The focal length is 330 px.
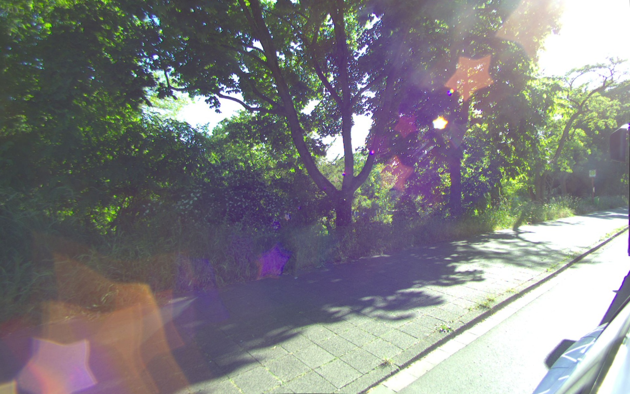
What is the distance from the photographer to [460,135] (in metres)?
12.7

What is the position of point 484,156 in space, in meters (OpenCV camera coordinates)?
(9.09, -1.86, 17.07)

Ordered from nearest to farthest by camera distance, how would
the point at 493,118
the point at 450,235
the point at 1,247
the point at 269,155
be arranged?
1. the point at 1,247
2. the point at 450,235
3. the point at 493,118
4. the point at 269,155

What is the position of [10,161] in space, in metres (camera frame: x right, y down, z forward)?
(-4.57, -0.46, 4.96)

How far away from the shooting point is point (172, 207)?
21.8ft

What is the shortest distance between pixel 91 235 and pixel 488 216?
38.7 feet

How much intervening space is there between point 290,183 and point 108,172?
15.6 ft

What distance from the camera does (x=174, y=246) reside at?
18.3 feet

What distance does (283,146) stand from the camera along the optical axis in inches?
527

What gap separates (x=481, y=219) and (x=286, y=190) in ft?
22.8

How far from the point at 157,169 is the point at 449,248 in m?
7.07

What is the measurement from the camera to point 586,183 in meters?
33.5

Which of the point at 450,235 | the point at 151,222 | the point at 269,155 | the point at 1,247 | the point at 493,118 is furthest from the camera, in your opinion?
the point at 269,155

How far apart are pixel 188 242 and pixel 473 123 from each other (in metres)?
12.7

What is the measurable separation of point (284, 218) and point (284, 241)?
8.10 feet

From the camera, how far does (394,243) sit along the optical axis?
754 centimetres

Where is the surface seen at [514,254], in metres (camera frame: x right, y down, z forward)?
(4.53, 1.30, 7.23)

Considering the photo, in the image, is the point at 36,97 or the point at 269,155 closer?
the point at 36,97

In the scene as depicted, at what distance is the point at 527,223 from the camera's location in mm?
13161

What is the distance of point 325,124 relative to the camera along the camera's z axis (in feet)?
45.7

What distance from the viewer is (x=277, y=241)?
20.3 ft

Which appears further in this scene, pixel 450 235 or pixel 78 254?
pixel 450 235

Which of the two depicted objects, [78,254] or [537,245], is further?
[537,245]
